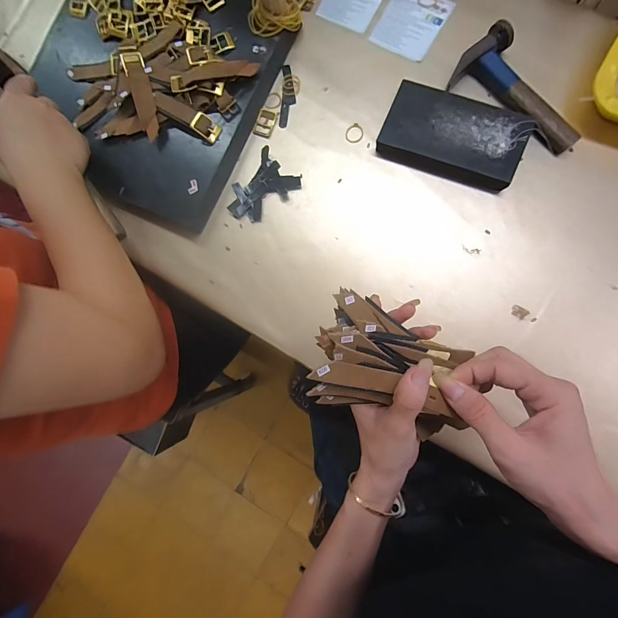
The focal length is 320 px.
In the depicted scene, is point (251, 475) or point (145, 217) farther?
point (251, 475)

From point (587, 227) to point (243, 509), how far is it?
115.3 centimetres

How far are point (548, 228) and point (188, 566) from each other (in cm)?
136.9

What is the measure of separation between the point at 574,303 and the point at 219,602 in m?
1.282

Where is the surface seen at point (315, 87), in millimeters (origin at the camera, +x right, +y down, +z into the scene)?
(9, -277, 402)

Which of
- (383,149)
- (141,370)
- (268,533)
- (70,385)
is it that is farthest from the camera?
(268,533)

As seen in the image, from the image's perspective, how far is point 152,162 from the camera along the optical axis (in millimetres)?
398

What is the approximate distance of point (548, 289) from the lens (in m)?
0.350

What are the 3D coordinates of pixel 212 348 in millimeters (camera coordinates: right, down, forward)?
(-162, 67, 543)

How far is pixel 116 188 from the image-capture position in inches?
15.61

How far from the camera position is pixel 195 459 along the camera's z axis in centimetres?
107.8

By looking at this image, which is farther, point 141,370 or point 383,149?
point 383,149

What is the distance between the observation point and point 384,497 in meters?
0.265

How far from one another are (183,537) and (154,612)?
27.3cm

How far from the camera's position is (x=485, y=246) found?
1.186 feet

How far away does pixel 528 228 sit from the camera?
0.358 m

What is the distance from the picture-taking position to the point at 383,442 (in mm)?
243

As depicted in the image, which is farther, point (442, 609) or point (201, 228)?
point (201, 228)

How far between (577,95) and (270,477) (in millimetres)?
1143

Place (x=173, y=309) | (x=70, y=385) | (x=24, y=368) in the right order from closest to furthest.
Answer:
(x=24, y=368), (x=70, y=385), (x=173, y=309)

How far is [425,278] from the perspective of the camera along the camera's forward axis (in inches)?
14.45

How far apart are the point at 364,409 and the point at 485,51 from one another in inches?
16.29

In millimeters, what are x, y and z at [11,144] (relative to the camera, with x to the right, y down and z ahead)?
(-273, -151, 296)
